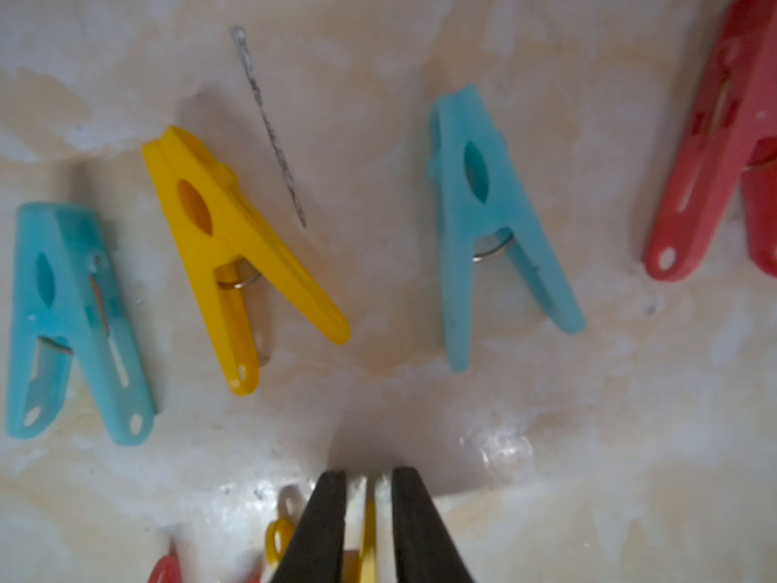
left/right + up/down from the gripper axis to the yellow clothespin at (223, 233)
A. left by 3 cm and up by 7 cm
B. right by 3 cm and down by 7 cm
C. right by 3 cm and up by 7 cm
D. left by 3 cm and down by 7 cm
A. left by 3 cm and up by 7 cm
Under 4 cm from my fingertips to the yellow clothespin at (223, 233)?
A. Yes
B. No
B. No
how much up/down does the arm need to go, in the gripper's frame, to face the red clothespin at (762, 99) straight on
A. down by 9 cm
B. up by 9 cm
B. up by 9 cm
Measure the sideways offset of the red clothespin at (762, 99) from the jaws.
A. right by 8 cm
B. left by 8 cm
A. right by 8 cm
